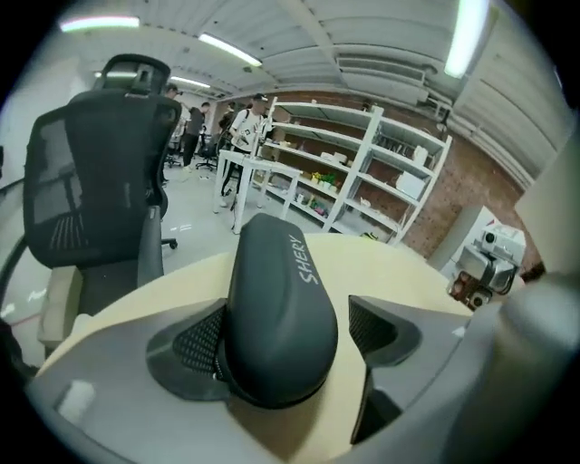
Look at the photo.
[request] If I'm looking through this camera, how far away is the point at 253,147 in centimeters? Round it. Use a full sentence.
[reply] The picture puts the point at 253,147 at a depth of 103 cm.
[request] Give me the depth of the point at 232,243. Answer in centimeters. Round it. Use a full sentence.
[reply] The scene depth at the point at 232,243 is 120 cm.
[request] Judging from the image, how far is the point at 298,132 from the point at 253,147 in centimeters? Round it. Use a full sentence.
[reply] The Euclidean distance from the point at 298,132 to the point at 253,147 measures 172 cm.
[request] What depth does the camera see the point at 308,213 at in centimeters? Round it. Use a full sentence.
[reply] Seen from the camera, the point at 308,213 lies at a depth of 220 cm.
